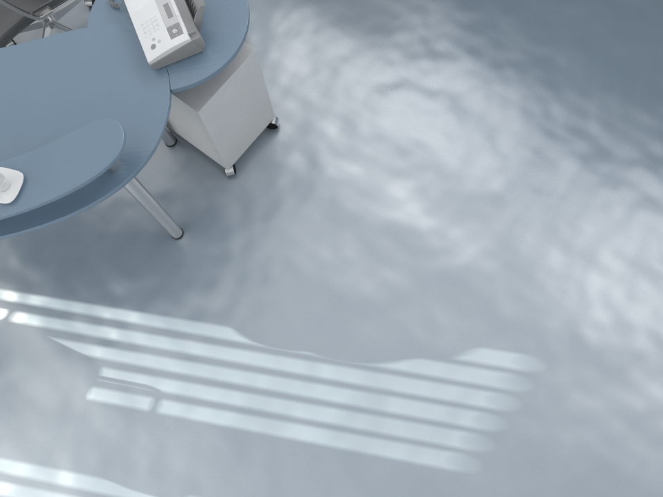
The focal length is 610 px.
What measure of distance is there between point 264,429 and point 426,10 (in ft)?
7.27

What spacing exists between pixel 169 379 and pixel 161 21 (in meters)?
1.47

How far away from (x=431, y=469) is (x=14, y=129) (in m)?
2.07

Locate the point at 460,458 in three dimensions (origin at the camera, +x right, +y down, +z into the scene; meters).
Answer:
(0.53, 0.86, 2.50)

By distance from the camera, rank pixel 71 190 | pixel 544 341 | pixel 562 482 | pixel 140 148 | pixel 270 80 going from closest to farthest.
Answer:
pixel 71 190 → pixel 140 148 → pixel 562 482 → pixel 544 341 → pixel 270 80

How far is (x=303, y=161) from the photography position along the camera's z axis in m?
2.94

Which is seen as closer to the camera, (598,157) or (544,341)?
(544,341)

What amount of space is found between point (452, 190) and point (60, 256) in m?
1.86

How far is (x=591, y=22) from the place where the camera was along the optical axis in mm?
3073

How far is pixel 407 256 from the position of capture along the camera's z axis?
9.07 feet

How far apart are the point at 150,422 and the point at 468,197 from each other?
1.73m

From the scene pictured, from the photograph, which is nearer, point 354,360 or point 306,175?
point 354,360

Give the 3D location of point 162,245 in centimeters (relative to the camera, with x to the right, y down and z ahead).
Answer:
(-79, -2, 285)

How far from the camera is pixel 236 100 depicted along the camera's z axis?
100 inches

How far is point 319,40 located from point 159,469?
7.17 ft

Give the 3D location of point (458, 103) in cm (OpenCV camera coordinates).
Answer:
(62, -71, 298)

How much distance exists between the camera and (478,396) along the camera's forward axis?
2565 mm

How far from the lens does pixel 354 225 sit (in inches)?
111

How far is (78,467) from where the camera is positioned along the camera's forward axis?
8.43ft

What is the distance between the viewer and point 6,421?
104 inches

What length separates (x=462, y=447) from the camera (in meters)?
2.51

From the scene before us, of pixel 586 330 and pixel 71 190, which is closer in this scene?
pixel 71 190

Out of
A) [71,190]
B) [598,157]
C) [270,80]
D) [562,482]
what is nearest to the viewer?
[71,190]
